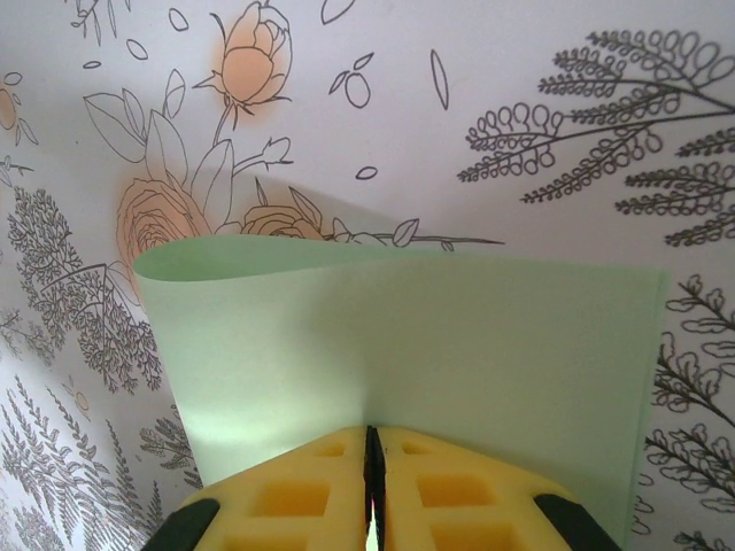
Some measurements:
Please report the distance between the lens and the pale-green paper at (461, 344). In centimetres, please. 7.6
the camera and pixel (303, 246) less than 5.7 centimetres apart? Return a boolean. false
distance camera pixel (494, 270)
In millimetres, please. 70
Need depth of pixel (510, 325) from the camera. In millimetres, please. 71
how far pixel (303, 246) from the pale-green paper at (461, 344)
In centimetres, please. 3.5
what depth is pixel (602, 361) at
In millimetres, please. 66
